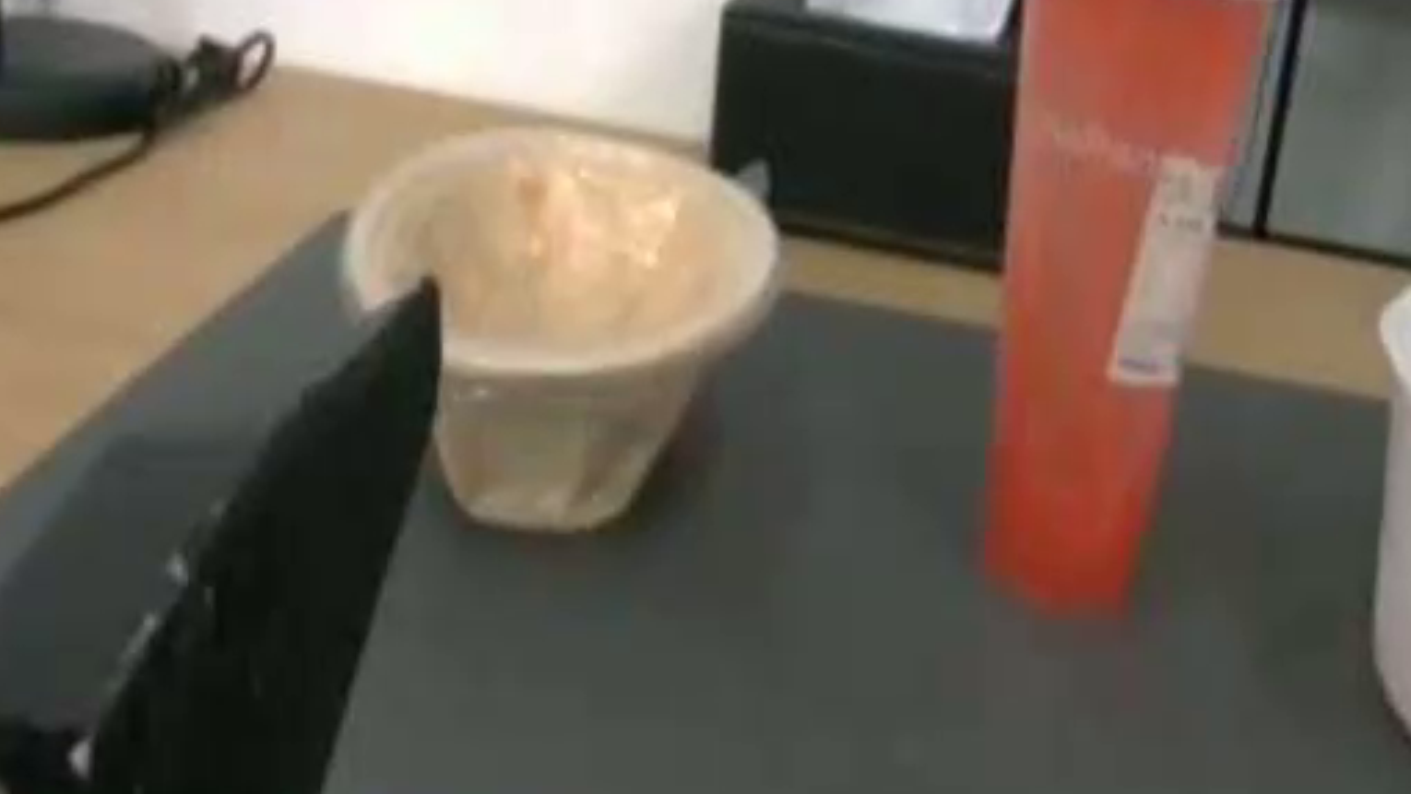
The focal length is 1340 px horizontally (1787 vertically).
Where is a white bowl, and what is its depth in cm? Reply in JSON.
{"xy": [598, 264], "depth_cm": 56.3}
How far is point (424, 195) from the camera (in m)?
0.504
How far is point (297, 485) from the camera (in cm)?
10.0
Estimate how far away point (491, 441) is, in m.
0.428
